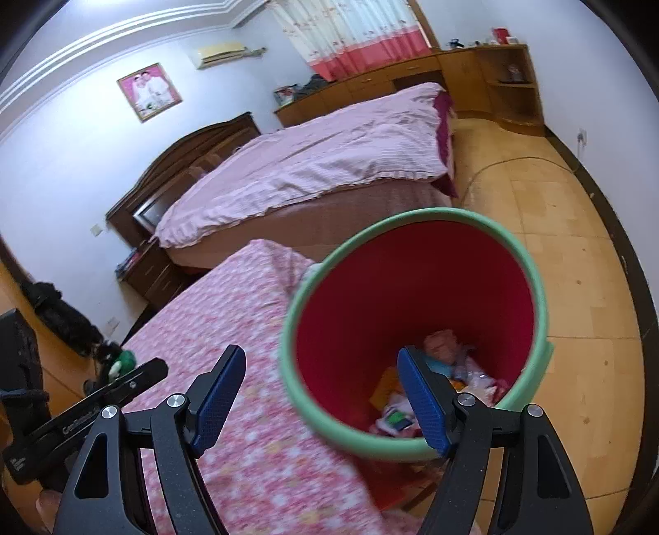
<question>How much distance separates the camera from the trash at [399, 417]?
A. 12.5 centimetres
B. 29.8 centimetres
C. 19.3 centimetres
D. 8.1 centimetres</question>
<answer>B. 29.8 centimetres</answer>
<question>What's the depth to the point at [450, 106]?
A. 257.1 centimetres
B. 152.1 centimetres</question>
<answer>B. 152.1 centimetres</answer>
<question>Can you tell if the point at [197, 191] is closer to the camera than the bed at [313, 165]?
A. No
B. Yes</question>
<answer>A. No</answer>
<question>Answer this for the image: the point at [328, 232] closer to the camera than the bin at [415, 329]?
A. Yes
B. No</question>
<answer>B. No</answer>
